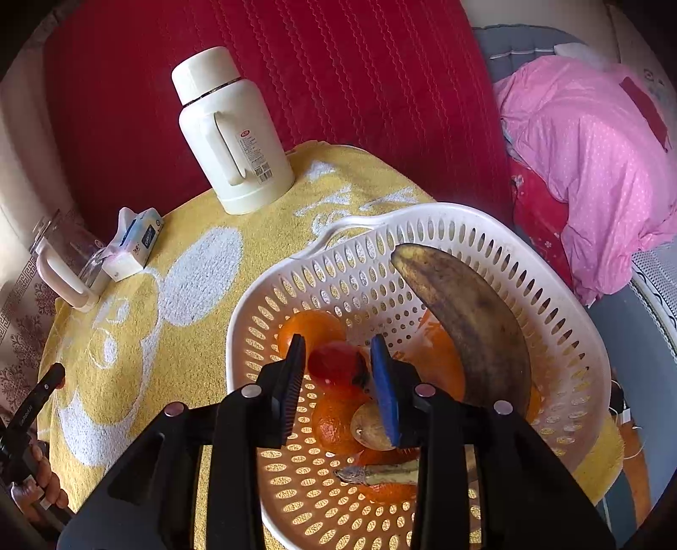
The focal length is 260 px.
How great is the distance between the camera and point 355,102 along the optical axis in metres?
0.700

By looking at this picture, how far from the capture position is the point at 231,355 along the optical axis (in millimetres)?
119

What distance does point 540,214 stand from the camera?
2.520ft

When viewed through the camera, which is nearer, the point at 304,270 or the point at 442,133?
the point at 304,270

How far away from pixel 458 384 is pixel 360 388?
4.5 cm

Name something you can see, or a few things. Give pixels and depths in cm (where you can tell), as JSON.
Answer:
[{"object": "browned banana", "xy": [473, 321], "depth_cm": 9.5}, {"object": "white basket", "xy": [562, 338]}]

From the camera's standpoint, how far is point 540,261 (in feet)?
0.336

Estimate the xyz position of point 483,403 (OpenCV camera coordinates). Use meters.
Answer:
(0.059, 0.050, 0.082)

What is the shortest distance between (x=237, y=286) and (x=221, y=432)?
214 mm

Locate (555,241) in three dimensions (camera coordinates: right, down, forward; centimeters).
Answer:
(82.5, -13.5, 70.8)

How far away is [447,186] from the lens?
2.836 ft

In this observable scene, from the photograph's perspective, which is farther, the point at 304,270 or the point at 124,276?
the point at 124,276

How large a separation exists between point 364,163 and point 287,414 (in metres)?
0.376

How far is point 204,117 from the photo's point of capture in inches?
9.24

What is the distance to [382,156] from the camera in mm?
795

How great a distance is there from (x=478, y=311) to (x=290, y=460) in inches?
4.35

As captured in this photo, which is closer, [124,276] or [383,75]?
[124,276]

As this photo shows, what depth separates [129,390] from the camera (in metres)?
0.201
